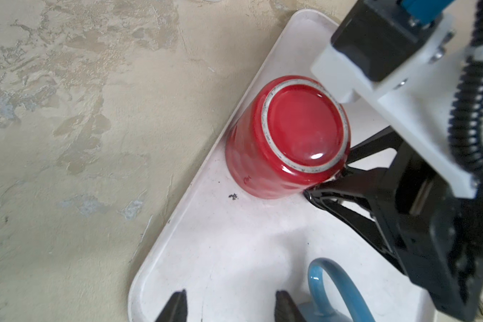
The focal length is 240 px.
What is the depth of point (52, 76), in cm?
23.9
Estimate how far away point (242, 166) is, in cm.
20.8
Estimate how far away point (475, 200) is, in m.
0.108
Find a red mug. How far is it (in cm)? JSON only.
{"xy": [289, 139], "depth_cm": 17.2}
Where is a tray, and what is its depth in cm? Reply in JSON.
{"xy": [234, 250], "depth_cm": 22.6}
